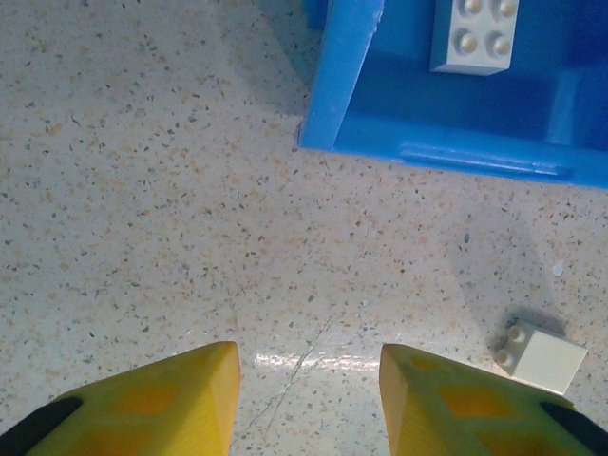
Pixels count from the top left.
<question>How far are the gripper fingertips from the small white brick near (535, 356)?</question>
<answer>18.3 cm</answer>
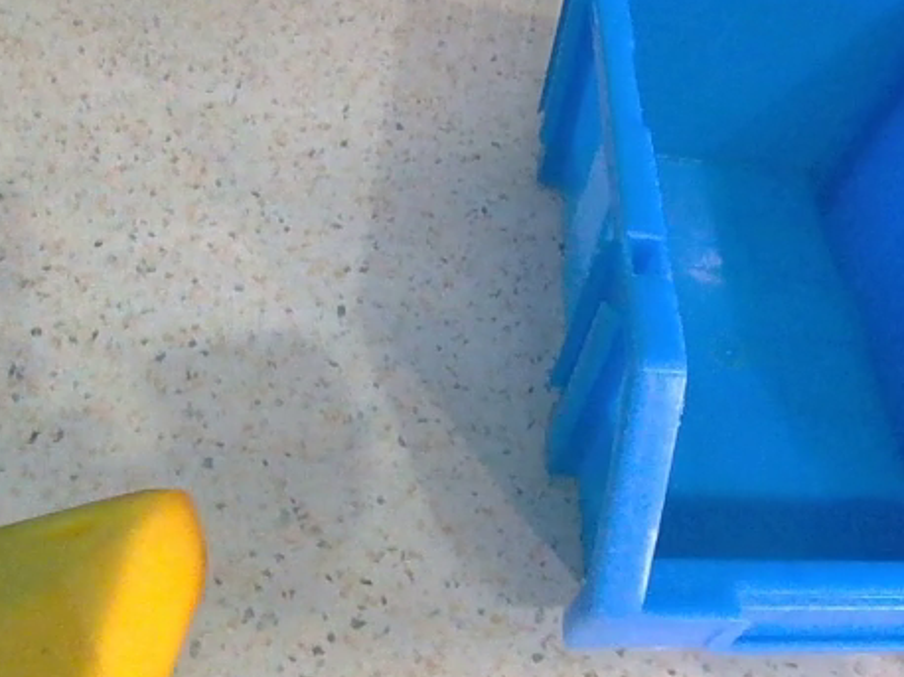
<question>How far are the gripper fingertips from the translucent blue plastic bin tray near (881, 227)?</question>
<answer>26.7 cm</answer>
